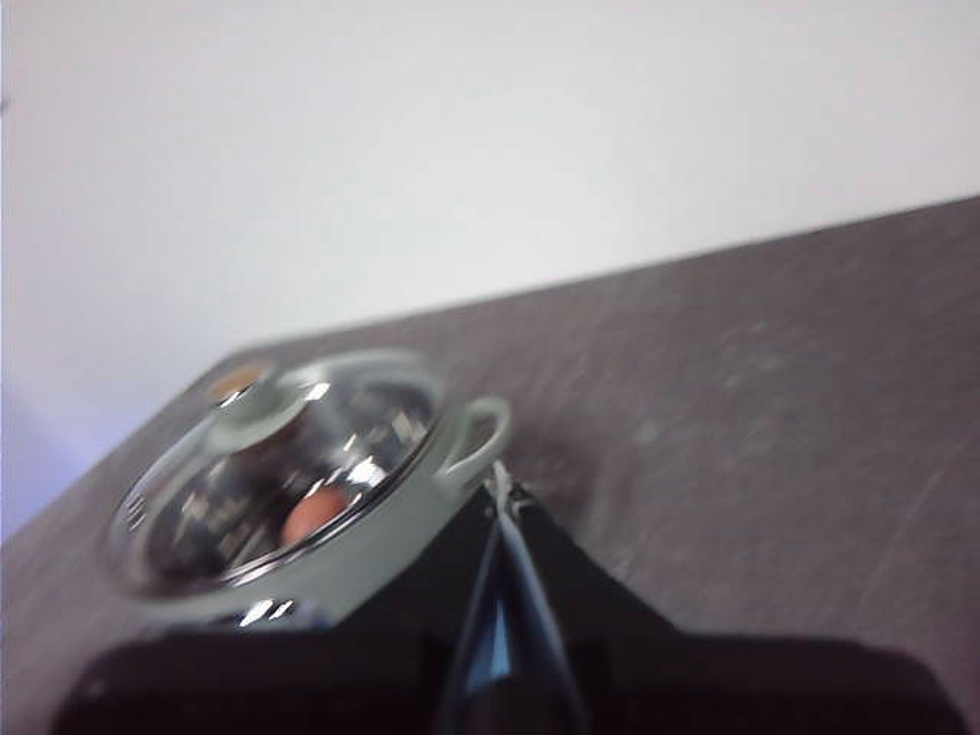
- What forward advance puts the fingertips level with the lid?
A) 35 centimeters
B) 20 centimeters
- A) 35 centimeters
- Could you work out how far sideways the hand needs to shift to line up with the brown egg @ <317, 509>?
A) right 12 centimeters
B) left 12 centimeters
- B) left 12 centimeters
- Left or right: which way must the jaws travel to line up with the lid?
A) left
B) right
- A) left
